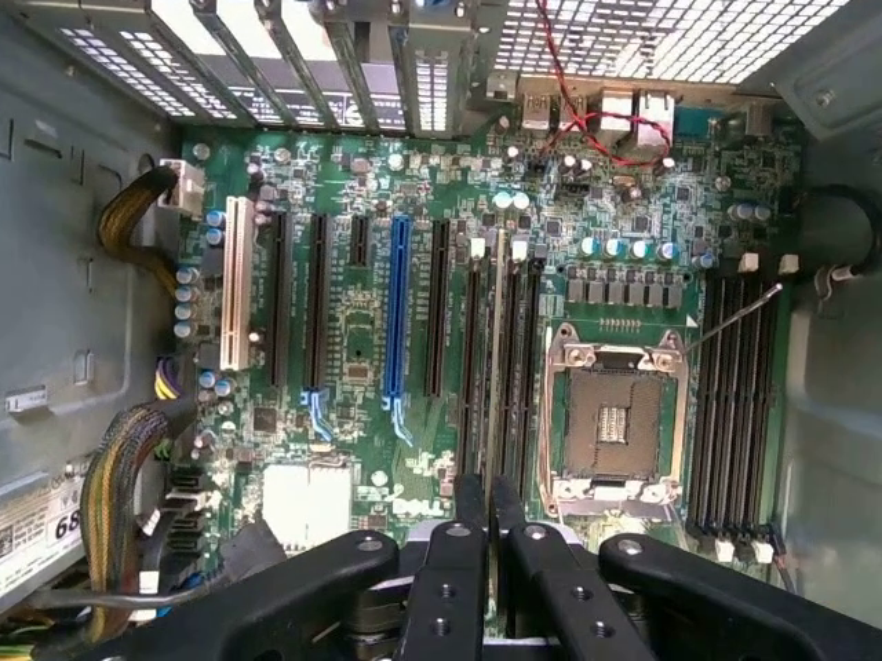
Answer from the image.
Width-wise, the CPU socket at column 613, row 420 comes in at seventy-seven millimetres.
